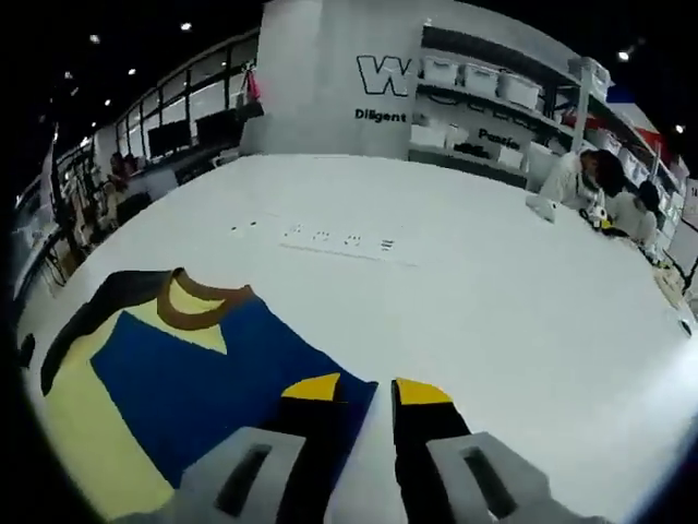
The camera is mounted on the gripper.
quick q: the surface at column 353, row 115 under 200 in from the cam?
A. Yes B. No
A
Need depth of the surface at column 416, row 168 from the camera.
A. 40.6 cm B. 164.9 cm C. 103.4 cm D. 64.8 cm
D
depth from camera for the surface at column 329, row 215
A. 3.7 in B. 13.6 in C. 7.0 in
B
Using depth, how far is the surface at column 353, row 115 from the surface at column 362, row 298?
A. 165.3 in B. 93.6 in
B
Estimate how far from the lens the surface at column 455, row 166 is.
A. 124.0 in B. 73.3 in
B
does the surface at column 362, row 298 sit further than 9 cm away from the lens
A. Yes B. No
A
